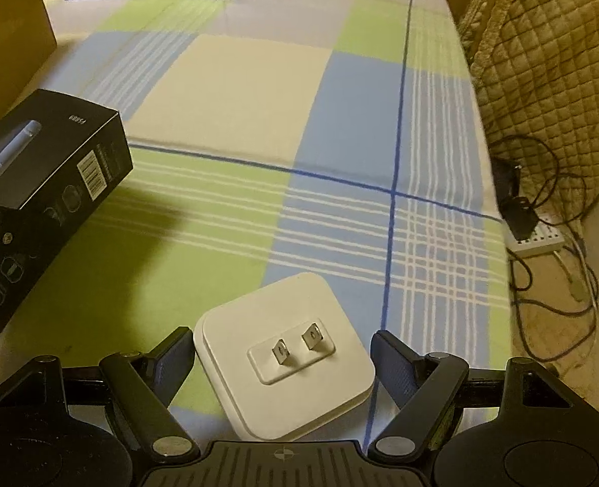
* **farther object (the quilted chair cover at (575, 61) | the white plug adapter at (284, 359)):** the quilted chair cover
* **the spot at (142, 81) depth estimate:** 31.3 cm
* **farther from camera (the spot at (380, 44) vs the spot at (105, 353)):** the spot at (380, 44)
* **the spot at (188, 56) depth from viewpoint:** 33.5 cm
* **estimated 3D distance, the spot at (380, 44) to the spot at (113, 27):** 31.3 cm
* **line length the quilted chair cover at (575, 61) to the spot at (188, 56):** 58.3 cm
